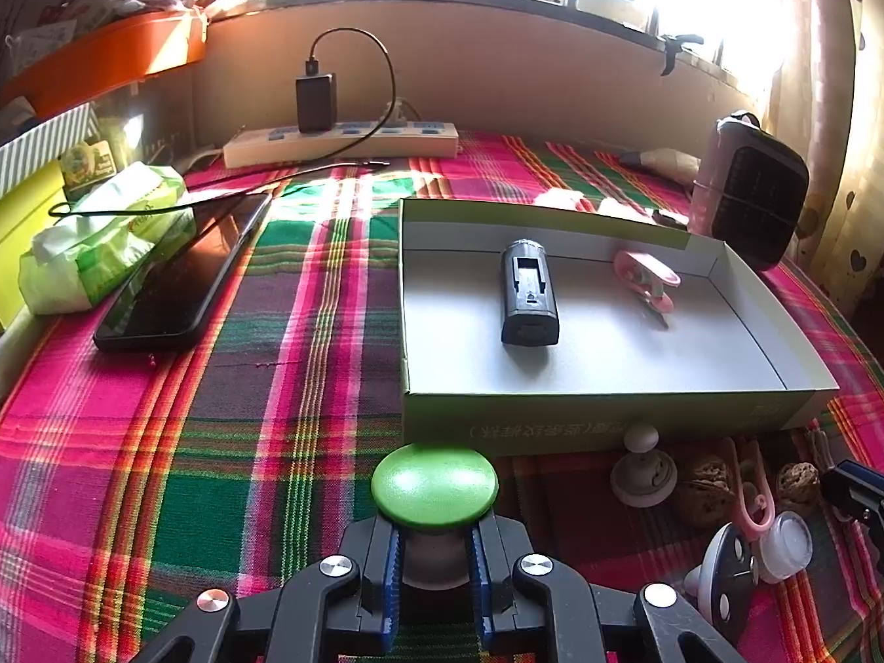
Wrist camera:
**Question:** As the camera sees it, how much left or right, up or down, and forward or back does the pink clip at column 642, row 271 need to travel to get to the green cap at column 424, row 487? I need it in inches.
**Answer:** Left by 5.1 inches / down by 3.7 inches / back by 4.5 inches.

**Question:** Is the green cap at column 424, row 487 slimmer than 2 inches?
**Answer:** Yes.

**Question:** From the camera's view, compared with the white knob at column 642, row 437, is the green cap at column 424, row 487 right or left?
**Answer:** Left.

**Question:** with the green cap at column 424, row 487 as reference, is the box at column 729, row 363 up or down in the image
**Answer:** Up.

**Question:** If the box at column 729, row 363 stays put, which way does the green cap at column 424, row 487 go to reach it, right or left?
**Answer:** Right.

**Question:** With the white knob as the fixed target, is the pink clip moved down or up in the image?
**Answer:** Down.

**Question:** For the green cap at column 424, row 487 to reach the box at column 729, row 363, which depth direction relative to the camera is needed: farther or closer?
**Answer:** Farther.

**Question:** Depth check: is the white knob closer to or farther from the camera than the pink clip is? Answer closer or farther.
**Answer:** Closer.

